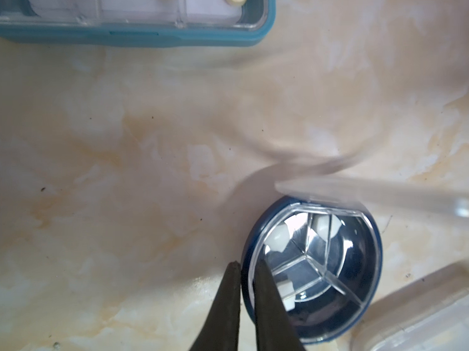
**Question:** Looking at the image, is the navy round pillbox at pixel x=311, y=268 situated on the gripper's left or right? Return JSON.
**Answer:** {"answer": "right"}

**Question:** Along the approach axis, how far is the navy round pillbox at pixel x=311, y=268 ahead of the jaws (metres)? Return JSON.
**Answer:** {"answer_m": 0.015}

